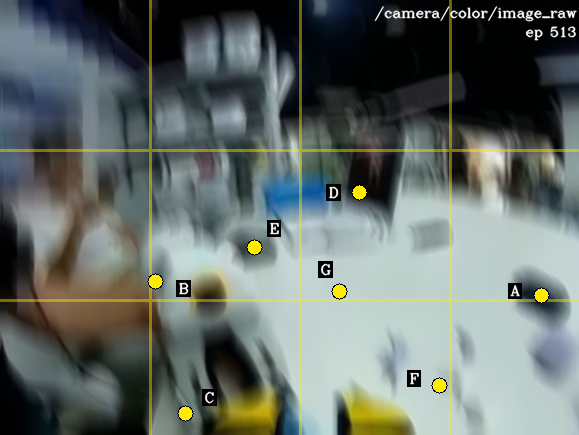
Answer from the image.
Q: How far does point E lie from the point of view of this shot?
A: 55.1 cm
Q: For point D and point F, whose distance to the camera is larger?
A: Point D
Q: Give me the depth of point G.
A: 37.5 cm
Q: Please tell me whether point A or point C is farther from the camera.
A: Point A
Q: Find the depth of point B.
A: 18.6 cm
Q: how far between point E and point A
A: 50.6 cm
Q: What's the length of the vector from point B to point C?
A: 9.8 cm
